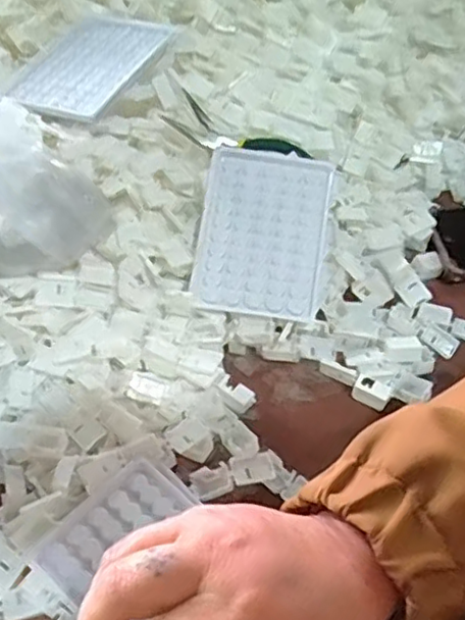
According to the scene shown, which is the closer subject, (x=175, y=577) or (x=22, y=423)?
(x=175, y=577)

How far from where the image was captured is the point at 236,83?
22.09 inches

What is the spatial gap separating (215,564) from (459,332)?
0.34 metres

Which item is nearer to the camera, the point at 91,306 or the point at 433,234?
the point at 91,306

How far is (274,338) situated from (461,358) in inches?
5.66

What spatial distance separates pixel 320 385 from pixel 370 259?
0.400ft

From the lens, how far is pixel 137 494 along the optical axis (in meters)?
0.41

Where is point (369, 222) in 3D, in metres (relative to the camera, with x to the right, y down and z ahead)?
(0.115, -0.072, 0.568)

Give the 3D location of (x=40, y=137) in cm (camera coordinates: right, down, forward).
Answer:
(-14.1, -12.5, 50.2)

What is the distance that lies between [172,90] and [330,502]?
15.10 inches

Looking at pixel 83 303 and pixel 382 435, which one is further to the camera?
pixel 83 303

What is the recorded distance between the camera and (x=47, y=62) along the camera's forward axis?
1.871 feet

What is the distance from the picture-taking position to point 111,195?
20.48 inches

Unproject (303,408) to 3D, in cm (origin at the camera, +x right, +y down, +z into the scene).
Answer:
(5.1, 7.2, 47.5)

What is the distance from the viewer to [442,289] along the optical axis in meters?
0.54

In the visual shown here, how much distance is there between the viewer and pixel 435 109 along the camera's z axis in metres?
0.62

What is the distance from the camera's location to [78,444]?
0.43m

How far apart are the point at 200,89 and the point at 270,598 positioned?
17.10 inches

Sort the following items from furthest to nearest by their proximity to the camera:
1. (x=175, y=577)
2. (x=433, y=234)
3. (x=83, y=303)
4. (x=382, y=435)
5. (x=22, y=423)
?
(x=433, y=234)
(x=83, y=303)
(x=22, y=423)
(x=382, y=435)
(x=175, y=577)

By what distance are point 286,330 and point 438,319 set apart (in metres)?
0.12

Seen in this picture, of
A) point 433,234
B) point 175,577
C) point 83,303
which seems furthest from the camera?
point 433,234

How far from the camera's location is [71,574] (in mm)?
371

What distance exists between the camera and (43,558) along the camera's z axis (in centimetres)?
37.2
